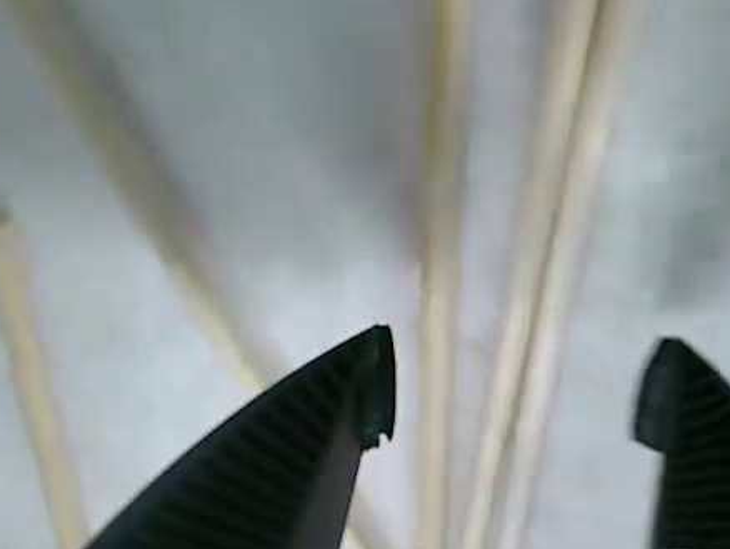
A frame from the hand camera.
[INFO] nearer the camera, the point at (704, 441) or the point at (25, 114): The point at (704, 441).
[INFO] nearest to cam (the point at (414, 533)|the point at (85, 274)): The point at (85, 274).
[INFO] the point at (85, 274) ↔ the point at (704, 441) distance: 109 mm.
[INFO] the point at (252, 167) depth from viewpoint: 126 mm.
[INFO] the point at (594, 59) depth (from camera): 107 mm.
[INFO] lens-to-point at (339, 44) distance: 113 mm.
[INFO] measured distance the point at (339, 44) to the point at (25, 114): 54 mm.
